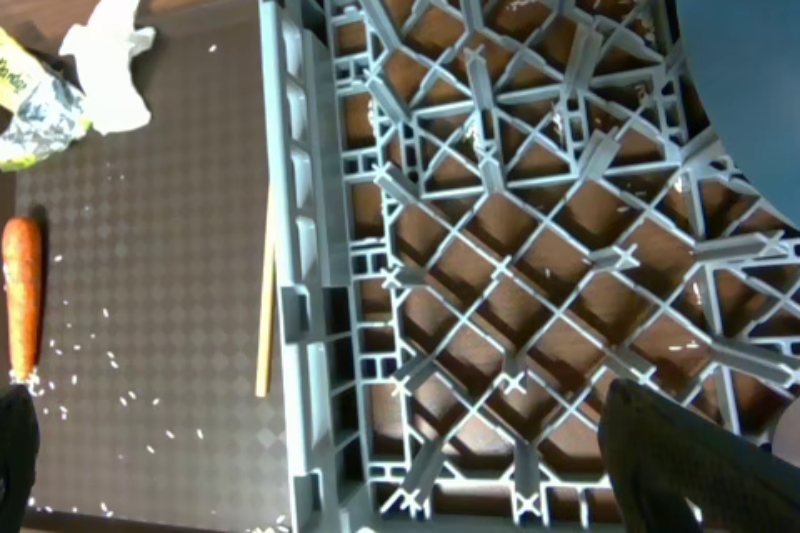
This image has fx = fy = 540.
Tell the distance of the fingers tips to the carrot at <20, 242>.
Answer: About 43.2 cm.
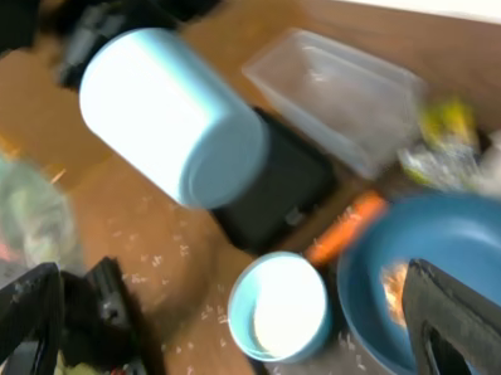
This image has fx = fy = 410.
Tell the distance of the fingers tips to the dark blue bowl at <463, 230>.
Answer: About 43.0 cm.
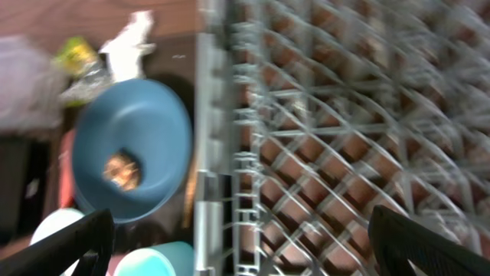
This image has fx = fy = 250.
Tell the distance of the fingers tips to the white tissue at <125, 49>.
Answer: About 40.3 cm.
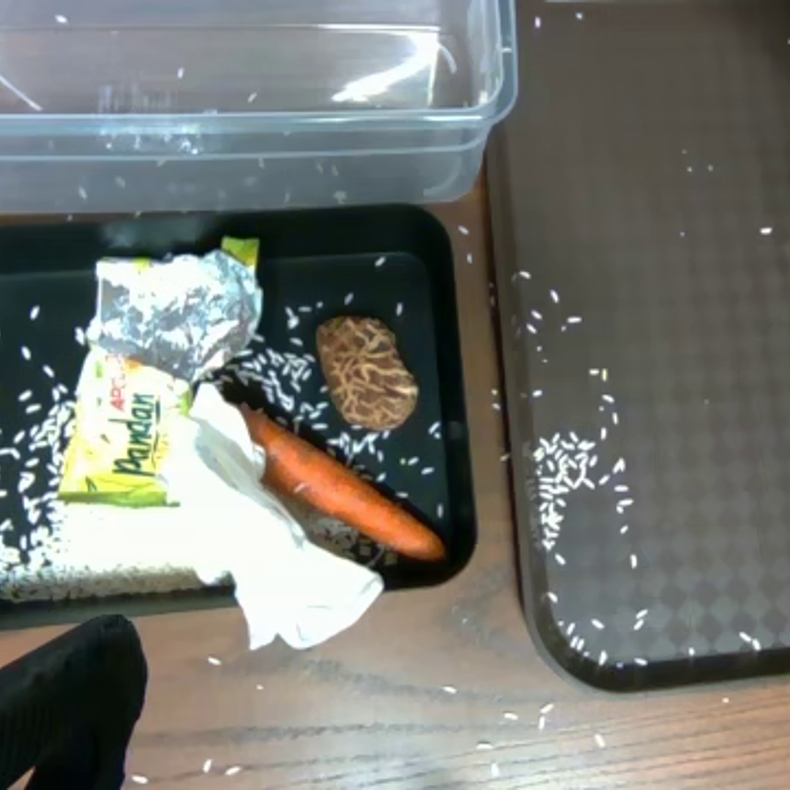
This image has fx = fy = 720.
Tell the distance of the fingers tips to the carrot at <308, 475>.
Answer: About 25.6 cm.
